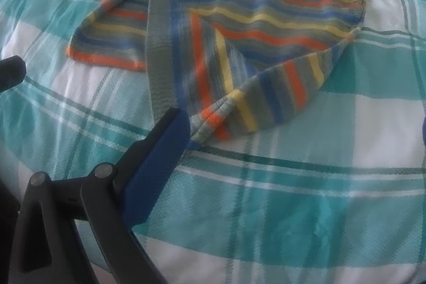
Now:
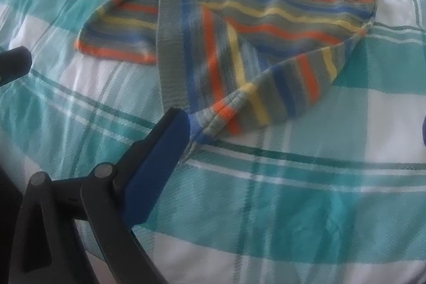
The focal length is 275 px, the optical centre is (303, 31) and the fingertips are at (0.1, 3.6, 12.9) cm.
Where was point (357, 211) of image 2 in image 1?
[346, 216]
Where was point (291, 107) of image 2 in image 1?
[278, 113]
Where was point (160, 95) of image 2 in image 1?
[149, 102]
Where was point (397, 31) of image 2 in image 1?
[385, 36]
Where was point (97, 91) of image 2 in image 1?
[88, 97]
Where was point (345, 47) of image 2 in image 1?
[332, 53]
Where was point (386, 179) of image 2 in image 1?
[374, 184]
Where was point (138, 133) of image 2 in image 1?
[129, 139]
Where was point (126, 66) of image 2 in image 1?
[116, 73]
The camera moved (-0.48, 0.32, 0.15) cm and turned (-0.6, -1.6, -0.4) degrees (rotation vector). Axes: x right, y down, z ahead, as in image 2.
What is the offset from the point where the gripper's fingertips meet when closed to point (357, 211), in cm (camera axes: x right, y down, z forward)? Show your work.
In image 1: (346, 216)
Lens distortion: too large to triangulate
Depth: about 18.9 cm
Right of the camera: about 4.5 cm
Down from the camera: about 15.0 cm
From the fingertips = (right, down, depth) - fingertips = (4.5, 15.0, 18.9) - (0.1, 3.6, 12.9) = (4.4, 11.4, 6.0) cm
Would the fingertips close on that exact spot? no
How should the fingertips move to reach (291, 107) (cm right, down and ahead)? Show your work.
In image 1: (278, 113)
Lens distortion: small
Without the rotation = (278, 113) rotated by (0.6, 1.6, 0.4) degrees = (285, 110)
Shift in x = 285 - 291 = -6 px, too small to triangulate
Depth: about 23.3 cm
Right of the camera: about -1.1 cm
Down from the camera: about 6.6 cm
From the fingertips = (right, down, depth) - fingertips = (-1.1, 6.6, 23.3) - (0.1, 3.6, 12.9) = (-1.2, 3.0, 10.4) cm
Would the fingertips close on that exact spot? no
